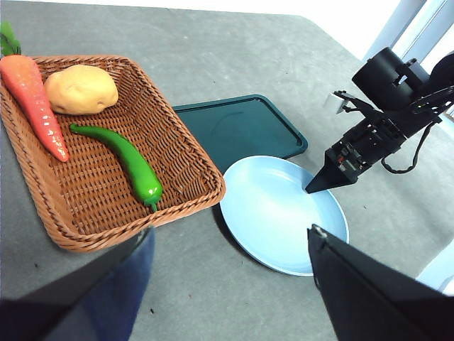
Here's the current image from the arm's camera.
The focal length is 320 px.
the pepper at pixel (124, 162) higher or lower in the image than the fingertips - higher
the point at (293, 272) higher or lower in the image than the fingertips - lower
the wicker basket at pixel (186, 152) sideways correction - left 0.061 m
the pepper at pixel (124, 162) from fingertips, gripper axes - left 0.133 m, down 0.057 m and forward 0.261 m
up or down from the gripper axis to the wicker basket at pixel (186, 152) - down
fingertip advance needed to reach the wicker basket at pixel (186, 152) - 0.293 m
